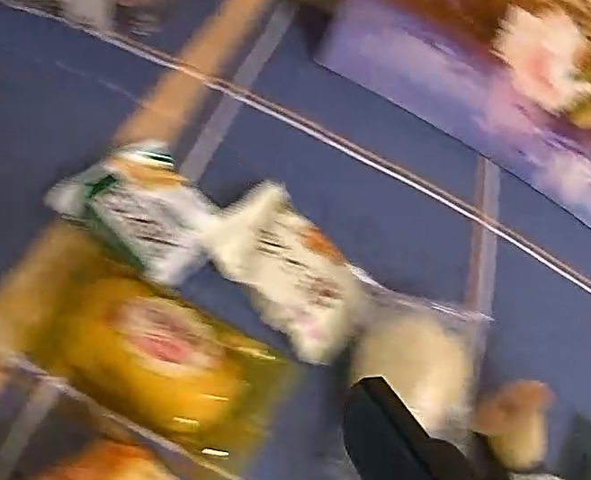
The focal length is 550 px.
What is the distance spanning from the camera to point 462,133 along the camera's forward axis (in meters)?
0.415

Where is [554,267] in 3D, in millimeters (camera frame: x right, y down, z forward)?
(199, 20, 385)

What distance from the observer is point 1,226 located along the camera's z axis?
0.245m

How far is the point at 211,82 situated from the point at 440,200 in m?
0.174

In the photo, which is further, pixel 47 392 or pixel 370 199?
pixel 370 199

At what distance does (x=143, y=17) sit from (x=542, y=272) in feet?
1.119

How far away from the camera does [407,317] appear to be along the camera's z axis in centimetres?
26.4

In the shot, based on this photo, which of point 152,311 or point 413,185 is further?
point 413,185

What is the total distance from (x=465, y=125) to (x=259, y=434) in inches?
11.18

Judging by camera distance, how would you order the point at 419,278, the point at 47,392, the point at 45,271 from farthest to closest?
the point at 419,278 → the point at 45,271 → the point at 47,392

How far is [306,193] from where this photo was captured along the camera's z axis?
331 mm

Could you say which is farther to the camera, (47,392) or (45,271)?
(45,271)

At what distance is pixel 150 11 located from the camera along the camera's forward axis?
367 mm

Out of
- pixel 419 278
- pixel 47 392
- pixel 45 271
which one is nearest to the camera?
pixel 47 392

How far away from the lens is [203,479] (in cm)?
22.1

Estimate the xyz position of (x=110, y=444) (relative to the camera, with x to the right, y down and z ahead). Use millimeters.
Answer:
(-64, 76, 185)

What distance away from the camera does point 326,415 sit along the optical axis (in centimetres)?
25.9

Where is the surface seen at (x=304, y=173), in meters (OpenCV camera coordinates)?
(0.006, -0.040, 0.339)

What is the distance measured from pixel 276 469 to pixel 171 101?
0.226m

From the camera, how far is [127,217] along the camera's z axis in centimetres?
24.5

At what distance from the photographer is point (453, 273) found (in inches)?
13.44

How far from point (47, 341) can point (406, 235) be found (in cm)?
22.0

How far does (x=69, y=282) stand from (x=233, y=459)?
0.371 ft
